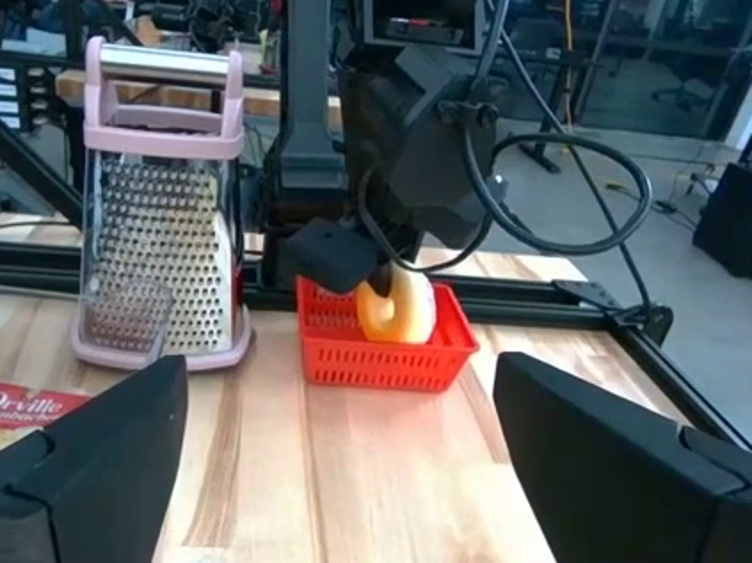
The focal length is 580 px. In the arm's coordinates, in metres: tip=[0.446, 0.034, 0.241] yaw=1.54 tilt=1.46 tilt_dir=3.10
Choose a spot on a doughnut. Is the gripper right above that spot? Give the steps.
Doughnut: pixel (399, 306)
Going straight down, the gripper lands: below the picture
Error right in the picture ≈ 0.083 m
Error up in the picture ≈ 0.343 m
Picture right, in the arm's axes = (cos(yaw), sin(yaw)) = (cos(1.54), sin(1.54)) = (0.031, 1.000)
Picture up, in the arm's axes = (-sin(yaw), cos(yaw)) = (-1.000, 0.031)
Move = error right × picture right + error up × picture up = 0.083 × (0.031, 1.000) + 0.343 × (-1.000, 0.031) = (-0.340, 0.094) m
New position = tip + move = (0.446, 0.034) + (-0.340, 0.094) = (0.106, 0.128) m
Length of the move = √((-0.340)² + 0.094²) = 0.353 m
Lined up (within 0.02 m)? 0.353 ≥ 0.02, so no
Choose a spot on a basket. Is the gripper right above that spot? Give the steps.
Basket: pixel (384, 341)
Going straight down, the gripper lands: below the picture
Error right in the picture ≈ 0.076 m
Error up in the picture ≈ 0.344 m
Picture right, in the arm's axes = (cos(yaw), sin(yaw)) = (cos(1.54), sin(1.54)) = (0.031, 1.000)
Picture up, in the arm's axes = (-sin(yaw), cos(yaw)) = (-1.000, 0.031)
Move = error right × picture right + error up × picture up = 0.076 × (0.031, 1.000) + 0.344 × (-1.000, 0.031) = (-0.342, 0.087) m
New position = tip + move = (0.446, 0.034) + (-0.342, 0.087) = (0.104, 0.121) m
Length of the move = √((-0.342)² + 0.087²) = 0.353 m
Lined up (within 0.02 m)? 0.353 ≥ 0.02, so no
